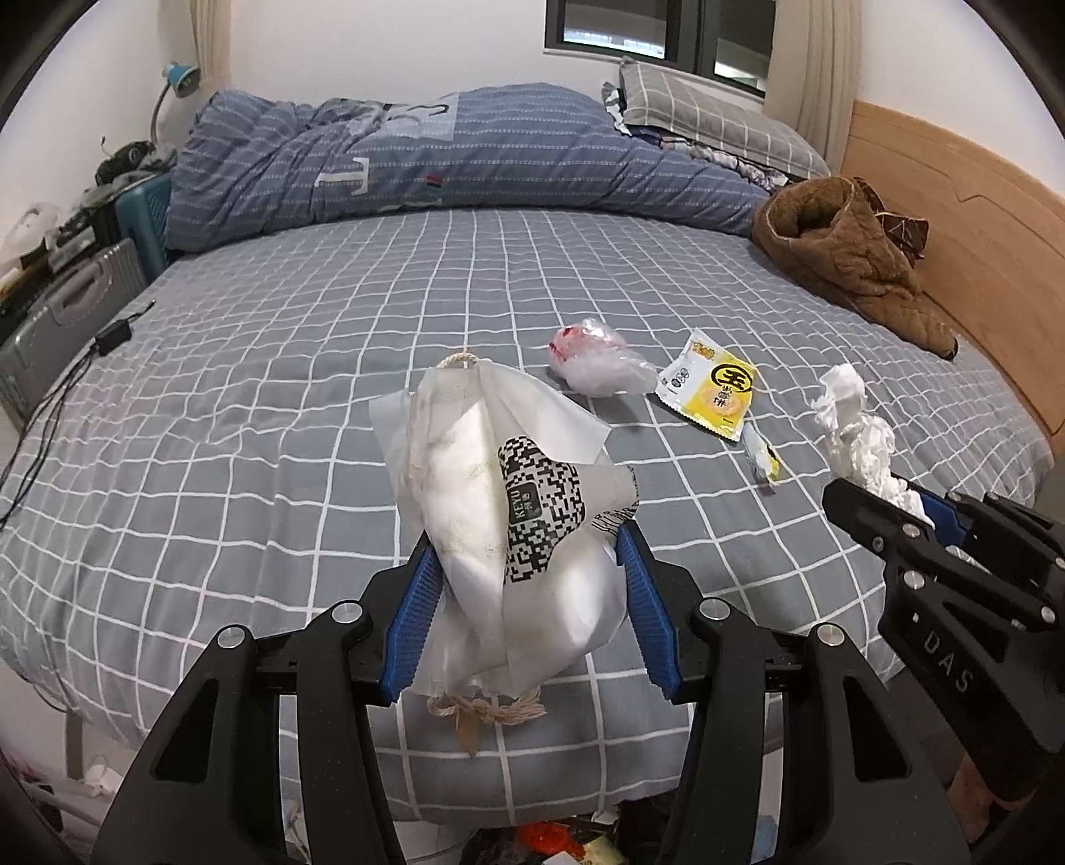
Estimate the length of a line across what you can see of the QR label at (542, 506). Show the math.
Real span ≈ 2.8 cm
Edge pixels: (539, 448), (547, 565)
Span in pixels = √((547 − 539)² + (565 − 448)²) = 117 px
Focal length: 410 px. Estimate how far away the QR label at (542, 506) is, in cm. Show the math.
Depth = focal length × real span ÷ span in pixels = 410 × 2.8 ÷ 117 = 9.8 cm
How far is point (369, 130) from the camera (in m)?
0.678
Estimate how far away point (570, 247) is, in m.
0.641
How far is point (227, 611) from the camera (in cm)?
17.8
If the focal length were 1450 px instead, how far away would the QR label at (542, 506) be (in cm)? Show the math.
Depth = focal length × real span ÷ span in pixels = 1450 × 2.8 ÷ 117 = 34.7 cm
